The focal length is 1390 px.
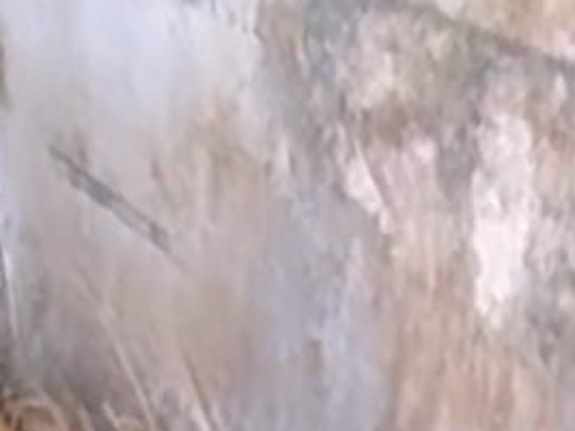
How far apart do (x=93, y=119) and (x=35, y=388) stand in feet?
1.222

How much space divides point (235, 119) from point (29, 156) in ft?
1.063

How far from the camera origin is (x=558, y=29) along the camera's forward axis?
0.682 metres

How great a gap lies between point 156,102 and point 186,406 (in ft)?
0.926

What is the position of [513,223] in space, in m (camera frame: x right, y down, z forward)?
(0.119, 0.003, 0.758)

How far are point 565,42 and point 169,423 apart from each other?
601mm

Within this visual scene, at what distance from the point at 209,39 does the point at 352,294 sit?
18.9 cm

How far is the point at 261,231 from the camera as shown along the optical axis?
95.2cm

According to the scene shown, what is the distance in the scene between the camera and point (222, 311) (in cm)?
102.4

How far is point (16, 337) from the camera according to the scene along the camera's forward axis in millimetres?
1337

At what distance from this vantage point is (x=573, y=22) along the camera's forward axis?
26.53 inches

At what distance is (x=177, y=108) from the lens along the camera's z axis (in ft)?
3.156

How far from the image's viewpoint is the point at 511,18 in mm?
701

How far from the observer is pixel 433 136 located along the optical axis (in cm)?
77.9

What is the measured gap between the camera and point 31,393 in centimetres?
132.6

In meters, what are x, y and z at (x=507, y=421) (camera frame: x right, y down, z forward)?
(0.126, 0.118, 0.831)

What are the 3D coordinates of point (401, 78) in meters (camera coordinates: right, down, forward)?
(0.063, -0.077, 0.784)
